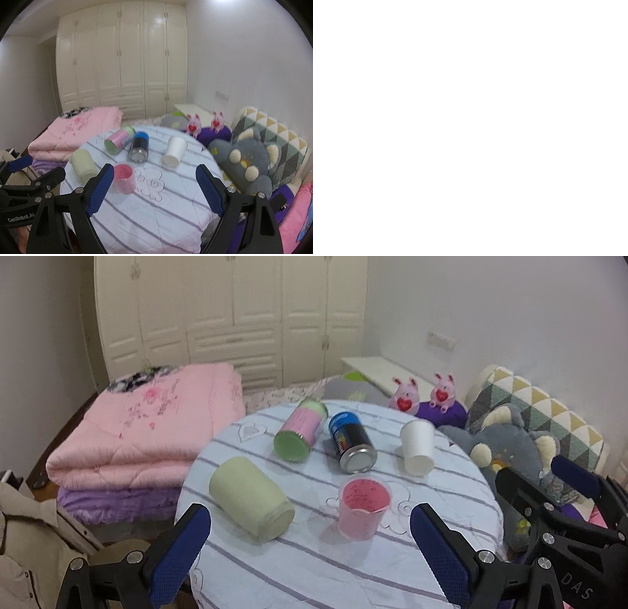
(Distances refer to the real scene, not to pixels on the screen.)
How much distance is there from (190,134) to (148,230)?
0.706 m

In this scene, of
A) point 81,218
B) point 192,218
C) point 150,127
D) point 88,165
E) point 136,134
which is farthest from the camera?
point 150,127

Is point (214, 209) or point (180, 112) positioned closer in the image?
point (214, 209)

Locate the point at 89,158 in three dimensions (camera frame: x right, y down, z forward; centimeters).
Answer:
(-20.2, 7.4, 33.0)

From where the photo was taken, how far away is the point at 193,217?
22.0 cm

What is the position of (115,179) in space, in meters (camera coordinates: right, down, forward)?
(-0.092, 0.107, 0.258)

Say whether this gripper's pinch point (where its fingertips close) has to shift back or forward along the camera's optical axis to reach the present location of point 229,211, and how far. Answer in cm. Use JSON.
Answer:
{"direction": "back", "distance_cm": 7.9}

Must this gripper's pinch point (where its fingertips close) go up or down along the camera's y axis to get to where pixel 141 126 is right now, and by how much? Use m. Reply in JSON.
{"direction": "up", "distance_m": 0.077}

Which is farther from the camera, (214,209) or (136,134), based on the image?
(136,134)

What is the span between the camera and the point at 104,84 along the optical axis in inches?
70.27

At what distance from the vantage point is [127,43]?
1521 mm

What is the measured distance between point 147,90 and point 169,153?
5.998ft

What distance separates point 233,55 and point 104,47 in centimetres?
185.4

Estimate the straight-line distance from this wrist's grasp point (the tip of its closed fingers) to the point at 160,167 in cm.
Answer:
25.8

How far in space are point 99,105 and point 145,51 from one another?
47.95 inches

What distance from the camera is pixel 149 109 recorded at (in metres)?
2.164

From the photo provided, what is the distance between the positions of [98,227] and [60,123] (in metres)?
1.382

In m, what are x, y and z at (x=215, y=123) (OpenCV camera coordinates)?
(0.487, -0.085, 0.864)

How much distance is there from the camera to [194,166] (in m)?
0.376

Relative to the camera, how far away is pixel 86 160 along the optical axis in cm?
31.3

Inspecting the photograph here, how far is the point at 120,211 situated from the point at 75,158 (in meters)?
0.206

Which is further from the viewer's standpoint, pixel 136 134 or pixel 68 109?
pixel 68 109

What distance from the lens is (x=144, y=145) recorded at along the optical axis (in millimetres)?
400

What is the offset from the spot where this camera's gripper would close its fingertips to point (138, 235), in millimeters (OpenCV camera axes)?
(-34, 177, 55)

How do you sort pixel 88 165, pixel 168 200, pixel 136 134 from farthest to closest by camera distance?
pixel 136 134, pixel 88 165, pixel 168 200

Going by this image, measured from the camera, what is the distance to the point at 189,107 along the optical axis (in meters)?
1.772

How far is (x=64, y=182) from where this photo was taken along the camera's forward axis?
0.290 meters
